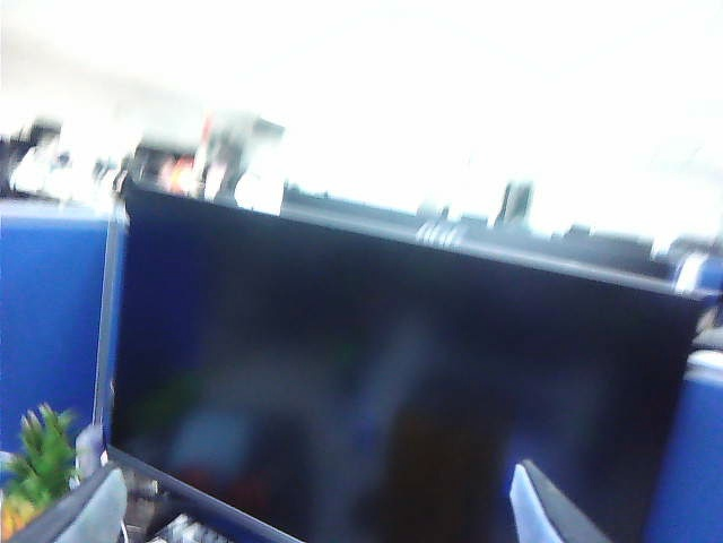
[request] Roughly how much farther back than the large dark monitor at x=395, y=384 is the blue partition at x=51, y=318? Round it. Use a full sentence.
[reply] The blue partition at x=51, y=318 is farther from the camera than the large dark monitor at x=395, y=384 by 26 centimetres.
[request] What's the distance to the point at x=101, y=287 from the camera position? Round it. Use a full sentence.
[reply] The camera sees the point at x=101, y=287 at a depth of 82 centimetres.
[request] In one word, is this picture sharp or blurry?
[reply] Blurry
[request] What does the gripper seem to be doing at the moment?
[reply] It doesn't seem to be handling anything, just facing a desk area with its jaws open.
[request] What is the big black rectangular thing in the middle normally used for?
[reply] Displaying a computer's output
[request] Which is farther out, the point at x=602, y=472 or the point at x=64, y=484? Use a full sentence.
[reply] Between the point at x=64, y=484 and the point at x=602, y=472, the one that lies farther from the camera is the point at x=64, y=484.
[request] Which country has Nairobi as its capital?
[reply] Kenya
[request] Depth estimate for the point at x=399, y=450, please. Round it. Use a full sentence.
[reply] Judging by eye, the point at x=399, y=450 is 51 centimetres from the camera.
